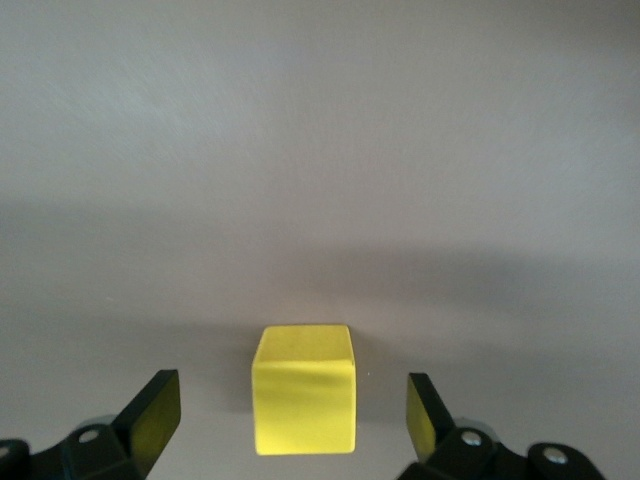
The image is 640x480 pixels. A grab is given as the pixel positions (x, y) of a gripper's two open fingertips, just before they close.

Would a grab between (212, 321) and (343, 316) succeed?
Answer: No

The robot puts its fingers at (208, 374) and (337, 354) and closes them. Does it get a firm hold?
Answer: No

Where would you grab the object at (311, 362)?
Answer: [[242, 378], [371, 377]]

